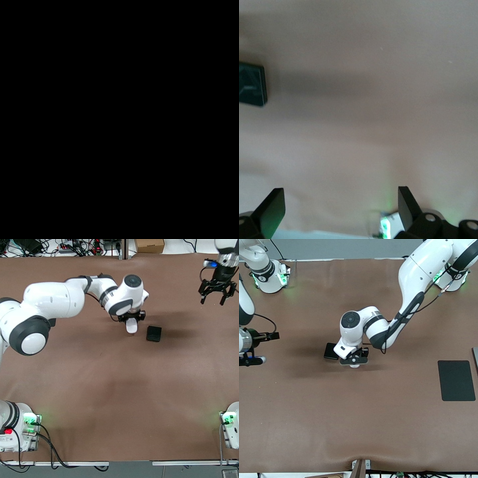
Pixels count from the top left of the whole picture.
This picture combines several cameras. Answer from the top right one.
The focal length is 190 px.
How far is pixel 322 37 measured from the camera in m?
0.30

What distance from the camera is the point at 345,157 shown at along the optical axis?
460 mm

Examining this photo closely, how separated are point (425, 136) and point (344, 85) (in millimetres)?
196

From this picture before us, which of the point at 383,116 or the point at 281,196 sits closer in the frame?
the point at 281,196

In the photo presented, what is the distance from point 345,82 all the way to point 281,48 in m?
0.12

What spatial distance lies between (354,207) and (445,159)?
318 millimetres

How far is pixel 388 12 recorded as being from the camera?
0.28m

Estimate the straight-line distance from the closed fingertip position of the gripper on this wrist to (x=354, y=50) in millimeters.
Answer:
228

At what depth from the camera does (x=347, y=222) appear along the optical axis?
64.7 centimetres

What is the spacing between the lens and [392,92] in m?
0.35

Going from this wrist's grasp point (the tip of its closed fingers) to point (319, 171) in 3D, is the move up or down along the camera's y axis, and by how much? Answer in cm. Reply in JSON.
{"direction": "down", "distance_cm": 7.8}

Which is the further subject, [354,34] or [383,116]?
[383,116]

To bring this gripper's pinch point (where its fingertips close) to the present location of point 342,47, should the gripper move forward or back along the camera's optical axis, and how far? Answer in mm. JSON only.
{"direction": "forward", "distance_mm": 148}

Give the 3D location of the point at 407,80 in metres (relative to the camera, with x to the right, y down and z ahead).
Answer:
(0.085, -0.067, 0.331)

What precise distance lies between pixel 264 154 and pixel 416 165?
380 mm

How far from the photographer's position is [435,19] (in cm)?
27.4

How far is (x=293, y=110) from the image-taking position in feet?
1.30

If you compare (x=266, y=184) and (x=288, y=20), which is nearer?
(x=288, y=20)

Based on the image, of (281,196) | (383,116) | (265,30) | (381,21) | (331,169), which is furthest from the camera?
(331,169)

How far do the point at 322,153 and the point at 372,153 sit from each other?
118 mm

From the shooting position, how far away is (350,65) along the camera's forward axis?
1.076ft

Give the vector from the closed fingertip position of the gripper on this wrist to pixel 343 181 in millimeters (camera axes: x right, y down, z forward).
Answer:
(-25, 106, 352)

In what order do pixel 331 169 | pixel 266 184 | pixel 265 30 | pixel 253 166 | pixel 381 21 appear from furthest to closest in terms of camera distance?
pixel 266 184 → pixel 253 166 → pixel 331 169 → pixel 265 30 → pixel 381 21

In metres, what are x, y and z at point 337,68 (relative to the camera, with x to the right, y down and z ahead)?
(-0.036, -0.088, 0.333)

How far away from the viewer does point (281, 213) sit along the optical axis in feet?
0.46

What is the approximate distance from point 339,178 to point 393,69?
321mm

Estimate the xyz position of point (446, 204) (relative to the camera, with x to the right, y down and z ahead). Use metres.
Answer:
(0.242, 0.234, 0.527)
